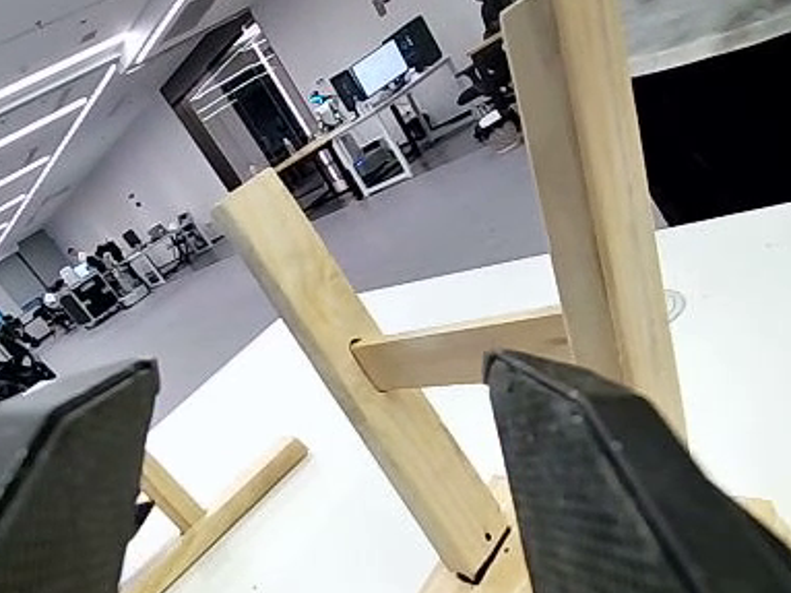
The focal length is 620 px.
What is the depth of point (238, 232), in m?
0.288
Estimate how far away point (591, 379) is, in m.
0.078
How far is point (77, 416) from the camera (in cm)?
7.3
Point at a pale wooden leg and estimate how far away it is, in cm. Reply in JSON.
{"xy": [428, 470], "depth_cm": 31.4}
